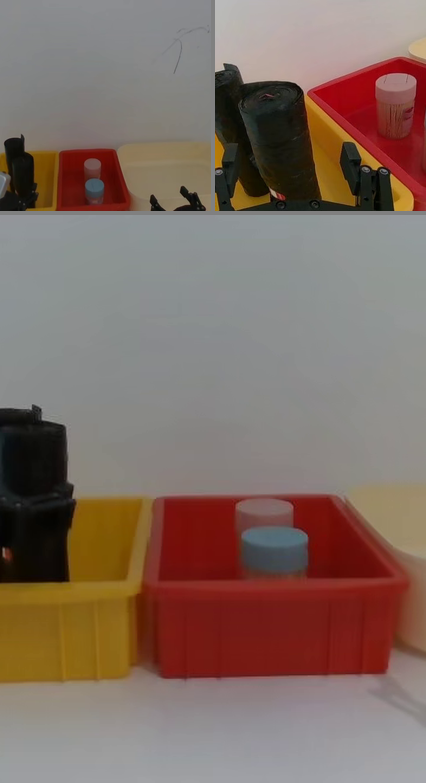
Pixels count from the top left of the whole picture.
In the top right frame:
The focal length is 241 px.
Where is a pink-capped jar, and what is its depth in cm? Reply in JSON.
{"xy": [396, 103], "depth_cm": 28.7}
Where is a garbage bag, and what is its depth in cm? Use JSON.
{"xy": [276, 134], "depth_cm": 15.8}
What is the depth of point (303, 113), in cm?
16.4
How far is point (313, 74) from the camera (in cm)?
43.5
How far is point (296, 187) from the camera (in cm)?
19.1
